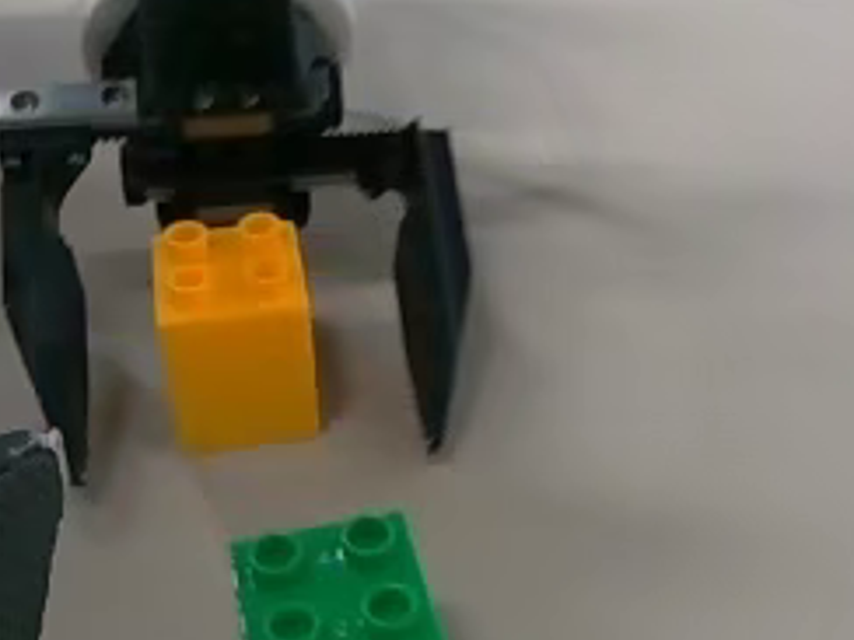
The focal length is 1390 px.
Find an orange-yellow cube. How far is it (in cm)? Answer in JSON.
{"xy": [229, 281], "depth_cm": 28.0}
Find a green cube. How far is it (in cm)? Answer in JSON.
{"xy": [337, 610], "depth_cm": 21.7}
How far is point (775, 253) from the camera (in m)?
0.34
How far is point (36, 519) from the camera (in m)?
0.09
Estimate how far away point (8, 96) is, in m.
0.30
